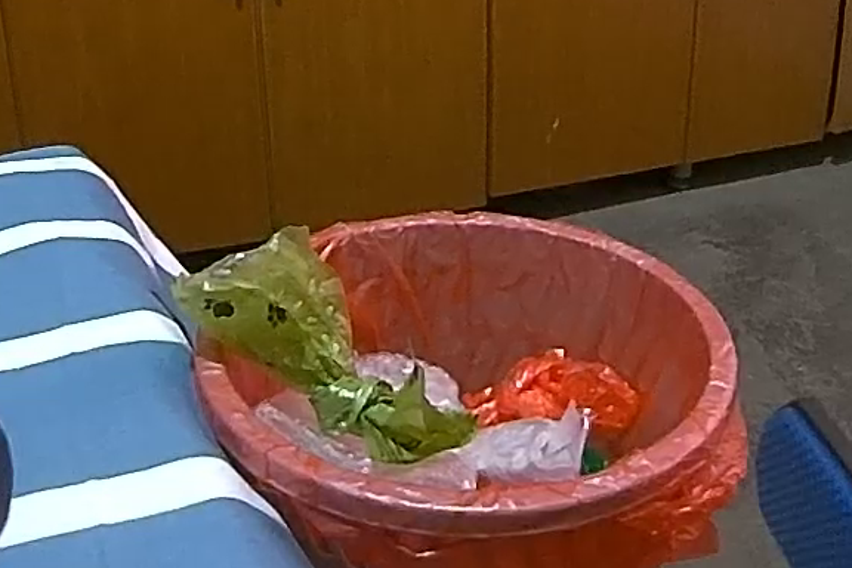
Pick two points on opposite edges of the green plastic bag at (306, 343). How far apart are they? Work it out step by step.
Actual size ≈ 13.7 cm
Opposite edges: (229, 256), (412, 462)
Size in pixels = √((412 - 229)² + (462 - 256)²) = 276 px
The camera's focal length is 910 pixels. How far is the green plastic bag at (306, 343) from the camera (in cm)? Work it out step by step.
Depth = focal length · actual size / size in pixels = 910 · 13.7 / 276 = 45.2 cm
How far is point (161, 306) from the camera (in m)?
0.499
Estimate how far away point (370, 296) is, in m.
0.577
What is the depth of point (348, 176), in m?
1.487
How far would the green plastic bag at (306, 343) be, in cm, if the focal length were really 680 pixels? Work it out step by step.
Depth = focal length · actual size / size in pixels = 680 · 13.7 / 276 = 33.8 cm
